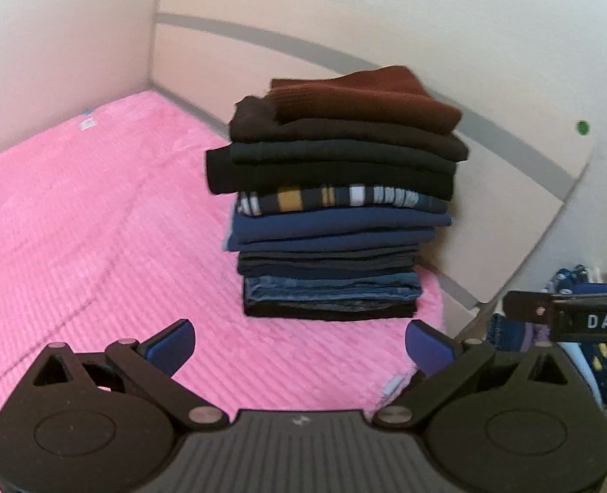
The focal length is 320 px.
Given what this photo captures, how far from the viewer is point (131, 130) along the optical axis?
3.283 ft

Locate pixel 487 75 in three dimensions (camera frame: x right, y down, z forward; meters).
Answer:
(0.348, -0.323, 0.480)

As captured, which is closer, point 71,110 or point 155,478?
point 155,478

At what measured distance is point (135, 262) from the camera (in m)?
0.648

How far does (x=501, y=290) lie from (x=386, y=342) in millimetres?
306

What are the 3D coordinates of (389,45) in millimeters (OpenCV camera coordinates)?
(182, -423, 574)

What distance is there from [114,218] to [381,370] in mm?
712

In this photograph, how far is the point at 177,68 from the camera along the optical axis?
40.98 inches

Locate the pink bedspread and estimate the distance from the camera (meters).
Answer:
[90, 245], 0.653 meters

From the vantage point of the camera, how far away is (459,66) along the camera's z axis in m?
0.505

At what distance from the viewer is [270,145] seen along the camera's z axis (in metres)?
0.394

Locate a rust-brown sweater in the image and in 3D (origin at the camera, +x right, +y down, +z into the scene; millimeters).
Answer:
(359, 98), at (69, -184, 370)

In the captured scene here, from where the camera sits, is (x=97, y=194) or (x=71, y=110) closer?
(x=97, y=194)

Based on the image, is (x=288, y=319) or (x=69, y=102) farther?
(x=69, y=102)

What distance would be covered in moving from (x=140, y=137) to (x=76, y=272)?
1.879ft

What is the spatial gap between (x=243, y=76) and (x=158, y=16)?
0.606 metres

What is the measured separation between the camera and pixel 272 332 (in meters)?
0.601

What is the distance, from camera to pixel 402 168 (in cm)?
43.6

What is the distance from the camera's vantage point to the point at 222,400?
1.634 feet
